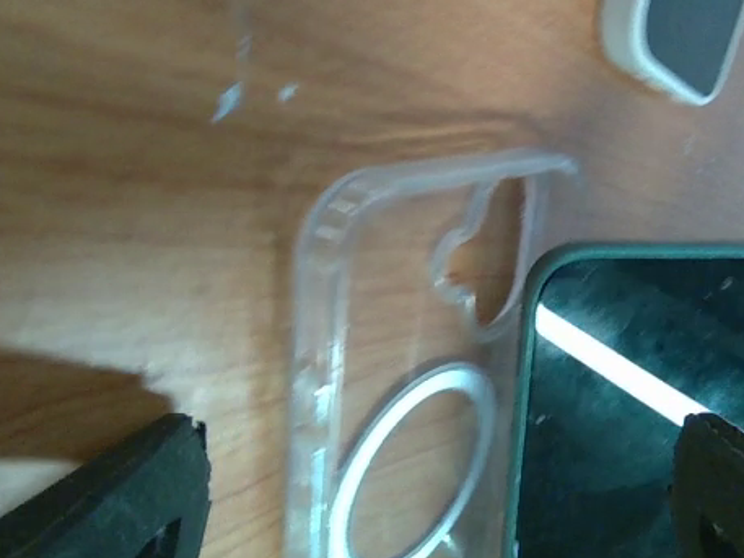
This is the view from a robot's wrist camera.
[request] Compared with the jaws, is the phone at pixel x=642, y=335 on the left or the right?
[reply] The phone at pixel x=642, y=335? right.
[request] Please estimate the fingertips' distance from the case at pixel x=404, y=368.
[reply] roughly 4.0 cm
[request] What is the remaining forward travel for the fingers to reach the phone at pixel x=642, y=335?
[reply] Approximately 3.9 cm.
